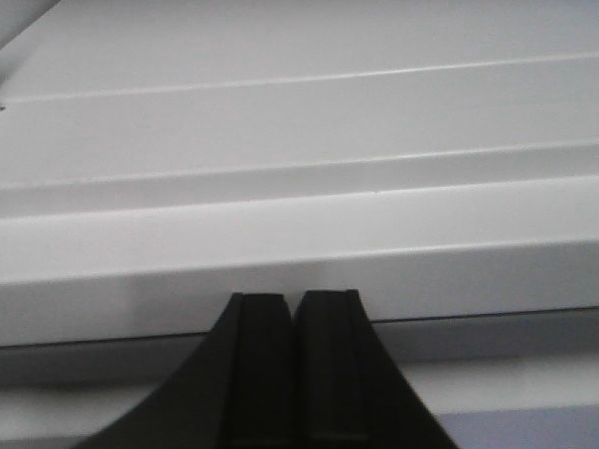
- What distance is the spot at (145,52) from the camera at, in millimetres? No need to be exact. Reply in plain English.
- It's roughly 251 millimetres from the lens.
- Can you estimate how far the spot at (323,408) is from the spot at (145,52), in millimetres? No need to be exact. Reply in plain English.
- About 227 millimetres apart.
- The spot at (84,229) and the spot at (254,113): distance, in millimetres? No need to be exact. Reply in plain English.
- It comes to 77 millimetres.
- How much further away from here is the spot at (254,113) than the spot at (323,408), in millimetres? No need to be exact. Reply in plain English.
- The spot at (254,113) is farther by 119 millimetres.
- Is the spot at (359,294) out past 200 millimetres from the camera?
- Nope.
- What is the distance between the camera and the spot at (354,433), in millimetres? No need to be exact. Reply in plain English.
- 72 millimetres.
